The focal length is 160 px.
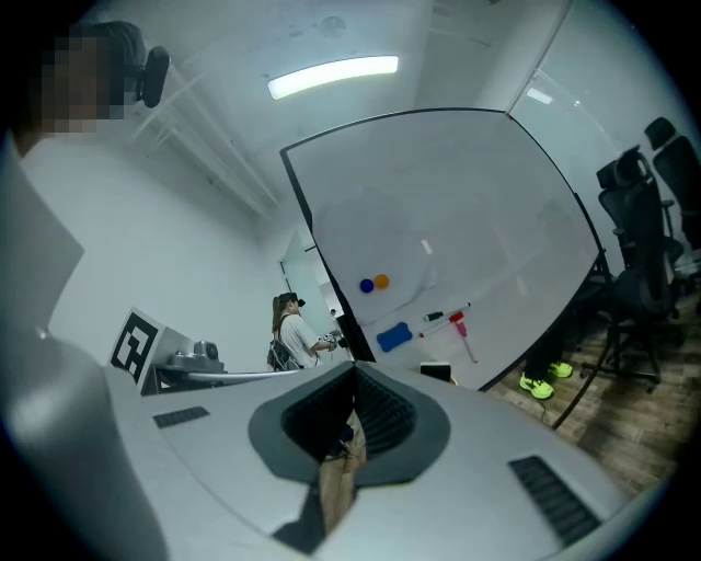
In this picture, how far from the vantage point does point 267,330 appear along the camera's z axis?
6.657ft

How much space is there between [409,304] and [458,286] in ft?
0.413

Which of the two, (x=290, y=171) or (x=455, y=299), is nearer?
(x=455, y=299)

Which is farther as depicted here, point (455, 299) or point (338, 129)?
point (338, 129)

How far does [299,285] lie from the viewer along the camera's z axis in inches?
101.19

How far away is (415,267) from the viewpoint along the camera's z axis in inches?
13.99

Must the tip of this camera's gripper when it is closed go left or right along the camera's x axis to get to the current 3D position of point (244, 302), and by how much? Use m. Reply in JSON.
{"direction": "left", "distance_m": 1.308}

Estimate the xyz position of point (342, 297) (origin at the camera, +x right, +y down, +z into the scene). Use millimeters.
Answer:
(-22, 38, 359)

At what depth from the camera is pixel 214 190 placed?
72.22 inches

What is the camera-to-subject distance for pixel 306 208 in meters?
0.407

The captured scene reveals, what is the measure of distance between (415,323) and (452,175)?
0.435 meters

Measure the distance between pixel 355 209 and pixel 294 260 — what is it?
246.0 centimetres

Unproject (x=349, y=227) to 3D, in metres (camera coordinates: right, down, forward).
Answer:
(-0.006, -0.126, 0.382)

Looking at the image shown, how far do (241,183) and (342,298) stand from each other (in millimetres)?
2733

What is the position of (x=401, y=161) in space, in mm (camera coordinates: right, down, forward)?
(143, -347, 412)

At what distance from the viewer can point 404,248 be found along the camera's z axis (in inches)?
14.37

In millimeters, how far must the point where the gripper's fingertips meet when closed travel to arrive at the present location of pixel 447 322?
311

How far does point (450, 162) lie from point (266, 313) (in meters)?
2.480

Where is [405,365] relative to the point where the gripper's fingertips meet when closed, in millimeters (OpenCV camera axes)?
(122, 130, 217)

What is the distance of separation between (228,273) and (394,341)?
2.103 m

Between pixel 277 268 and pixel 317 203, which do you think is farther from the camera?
pixel 277 268

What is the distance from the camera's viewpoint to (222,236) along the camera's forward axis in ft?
5.948

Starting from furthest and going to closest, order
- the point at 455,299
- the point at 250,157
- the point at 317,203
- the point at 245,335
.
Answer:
the point at 250,157 → the point at 245,335 → the point at 317,203 → the point at 455,299

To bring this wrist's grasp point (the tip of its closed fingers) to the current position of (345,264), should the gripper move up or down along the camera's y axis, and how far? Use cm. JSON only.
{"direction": "up", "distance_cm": 8.8}

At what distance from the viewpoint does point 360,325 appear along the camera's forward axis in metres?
0.347

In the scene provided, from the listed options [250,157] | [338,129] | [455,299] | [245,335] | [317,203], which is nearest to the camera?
[455,299]

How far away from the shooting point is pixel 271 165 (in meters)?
2.156
